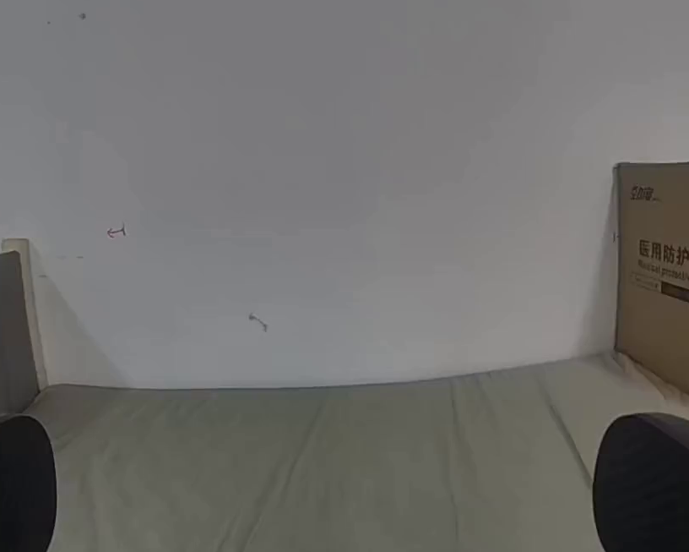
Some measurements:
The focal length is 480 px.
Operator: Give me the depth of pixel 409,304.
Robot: 1115 millimetres
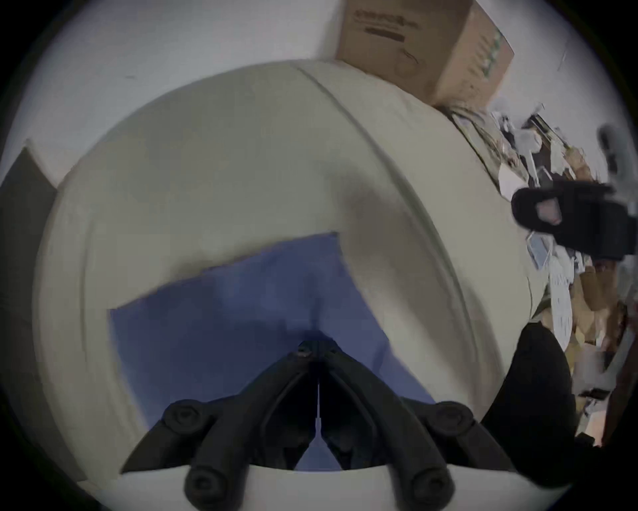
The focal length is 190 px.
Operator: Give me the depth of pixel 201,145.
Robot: 228 millimetres
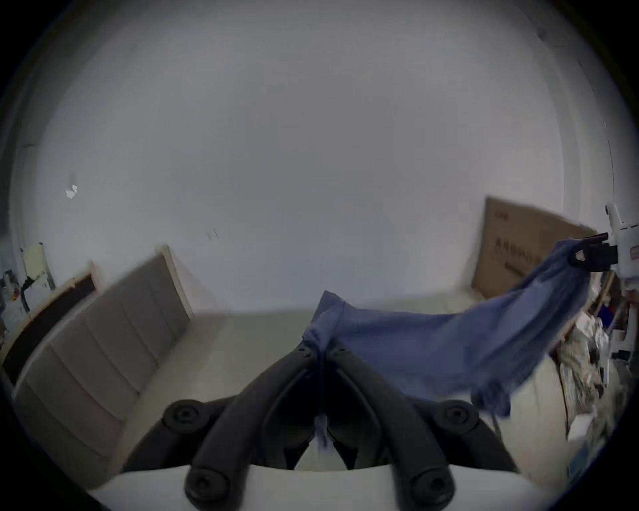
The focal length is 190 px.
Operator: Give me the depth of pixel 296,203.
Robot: 641 millimetres
